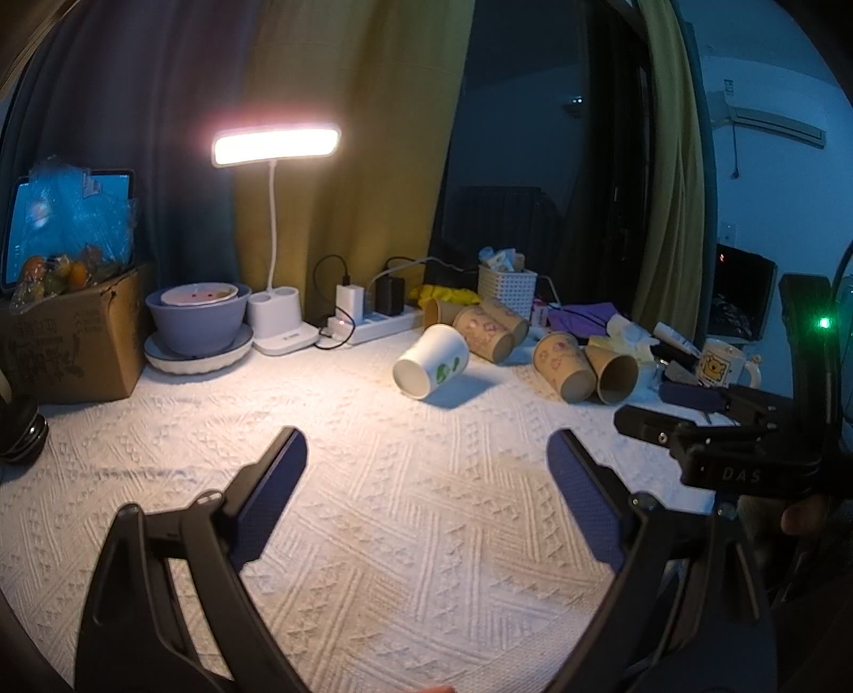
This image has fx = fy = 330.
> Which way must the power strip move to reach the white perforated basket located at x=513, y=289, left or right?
Right
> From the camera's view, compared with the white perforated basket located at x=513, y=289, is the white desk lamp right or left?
Left
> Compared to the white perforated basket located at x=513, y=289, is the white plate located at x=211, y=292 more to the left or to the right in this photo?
Left
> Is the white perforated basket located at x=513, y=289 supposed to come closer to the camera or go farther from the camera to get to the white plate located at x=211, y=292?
Closer
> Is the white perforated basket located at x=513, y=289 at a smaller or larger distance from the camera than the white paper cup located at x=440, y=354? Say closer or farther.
Farther
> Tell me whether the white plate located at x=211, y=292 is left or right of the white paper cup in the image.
Left
